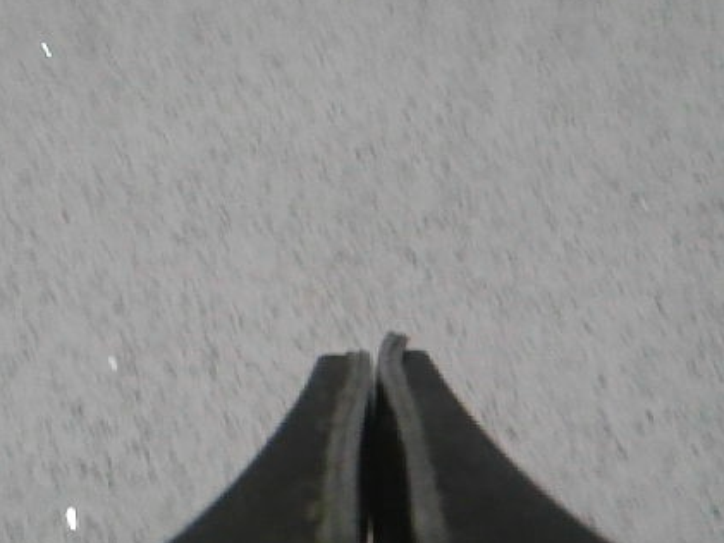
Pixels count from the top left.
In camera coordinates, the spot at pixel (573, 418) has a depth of 298 mm.
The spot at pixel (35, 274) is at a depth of 334 mm.
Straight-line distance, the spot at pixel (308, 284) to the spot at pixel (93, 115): 142 mm.
